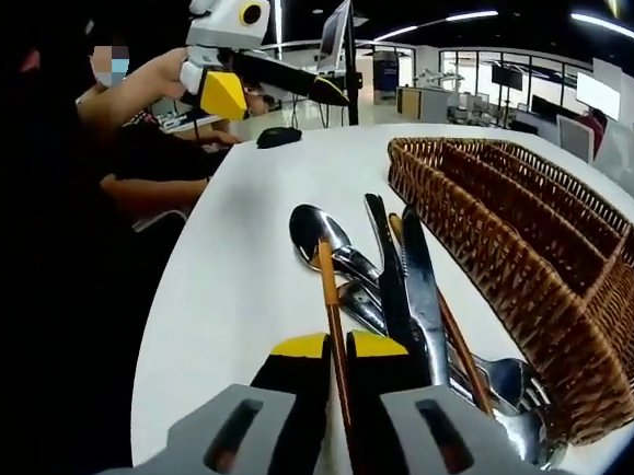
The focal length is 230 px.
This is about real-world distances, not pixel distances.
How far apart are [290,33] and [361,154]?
6108mm

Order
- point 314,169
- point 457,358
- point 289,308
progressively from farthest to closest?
point 314,169 → point 289,308 → point 457,358

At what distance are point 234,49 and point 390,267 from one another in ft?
0.86

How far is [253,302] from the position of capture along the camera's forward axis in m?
0.15

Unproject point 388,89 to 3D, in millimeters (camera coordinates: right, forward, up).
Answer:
(1756, 4838, 3798)

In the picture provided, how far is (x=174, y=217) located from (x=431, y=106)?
15.735 ft

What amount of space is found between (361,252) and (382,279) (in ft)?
0.12

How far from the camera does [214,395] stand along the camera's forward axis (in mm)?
95

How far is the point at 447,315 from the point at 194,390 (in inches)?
6.06

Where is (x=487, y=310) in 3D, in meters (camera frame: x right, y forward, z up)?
(0.113, 0.118, -0.050)

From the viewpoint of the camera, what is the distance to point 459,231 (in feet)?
0.49

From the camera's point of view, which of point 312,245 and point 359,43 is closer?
point 312,245

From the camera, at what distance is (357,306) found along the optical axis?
0.13 meters

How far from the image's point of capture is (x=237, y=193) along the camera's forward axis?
0.952ft

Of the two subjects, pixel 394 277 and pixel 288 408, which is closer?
pixel 288 408

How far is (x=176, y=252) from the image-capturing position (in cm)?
20.2

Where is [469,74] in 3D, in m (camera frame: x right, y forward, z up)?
(3.536, 3.569, 3.873)

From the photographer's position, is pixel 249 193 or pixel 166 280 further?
pixel 249 193

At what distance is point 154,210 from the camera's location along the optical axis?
0.44 metres

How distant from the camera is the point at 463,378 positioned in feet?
0.28

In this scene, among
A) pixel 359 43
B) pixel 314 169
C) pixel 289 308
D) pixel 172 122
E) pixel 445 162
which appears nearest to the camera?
pixel 289 308

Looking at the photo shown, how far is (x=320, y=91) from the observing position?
8.65 inches

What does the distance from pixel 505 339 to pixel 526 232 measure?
11.3 cm
